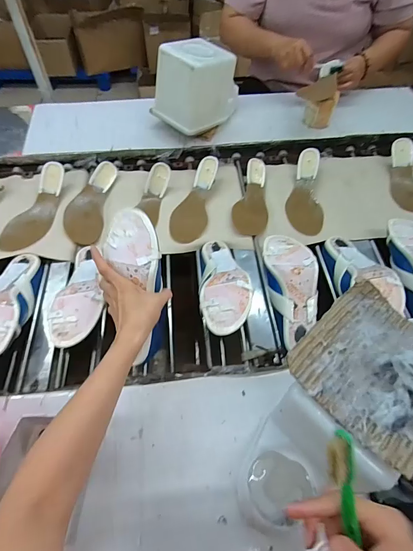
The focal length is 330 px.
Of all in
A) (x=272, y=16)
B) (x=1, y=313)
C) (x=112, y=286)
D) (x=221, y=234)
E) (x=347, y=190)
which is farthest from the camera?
(x=272, y=16)

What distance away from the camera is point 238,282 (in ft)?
1.963

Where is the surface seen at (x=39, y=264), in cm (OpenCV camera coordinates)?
(-35.1, -2.3, 69.8)

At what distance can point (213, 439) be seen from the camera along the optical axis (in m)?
0.487

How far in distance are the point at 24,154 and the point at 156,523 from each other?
0.897m

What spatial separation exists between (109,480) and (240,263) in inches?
17.89

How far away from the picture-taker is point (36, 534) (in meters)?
0.279

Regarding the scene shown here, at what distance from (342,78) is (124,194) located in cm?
70.0

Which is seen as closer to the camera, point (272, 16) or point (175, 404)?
point (175, 404)

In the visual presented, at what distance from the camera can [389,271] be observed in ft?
2.003

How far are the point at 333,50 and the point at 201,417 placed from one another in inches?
44.98

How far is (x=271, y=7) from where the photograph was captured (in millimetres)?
1018

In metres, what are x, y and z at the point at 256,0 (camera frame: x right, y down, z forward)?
(0.153, -0.841, 1.018)

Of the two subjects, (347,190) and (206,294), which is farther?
(347,190)

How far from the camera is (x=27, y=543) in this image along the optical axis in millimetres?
270

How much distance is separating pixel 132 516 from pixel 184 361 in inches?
20.10

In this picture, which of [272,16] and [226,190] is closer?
[226,190]

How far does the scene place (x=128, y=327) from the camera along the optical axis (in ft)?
1.496

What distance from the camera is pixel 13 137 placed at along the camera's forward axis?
92.8 cm

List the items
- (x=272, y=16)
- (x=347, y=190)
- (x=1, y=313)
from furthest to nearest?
(x=272, y=16) > (x=347, y=190) > (x=1, y=313)

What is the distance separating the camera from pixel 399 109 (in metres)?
1.057

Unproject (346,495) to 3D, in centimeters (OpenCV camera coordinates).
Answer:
(10.6, 16.7, 25.3)

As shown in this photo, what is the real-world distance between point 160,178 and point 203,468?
643mm
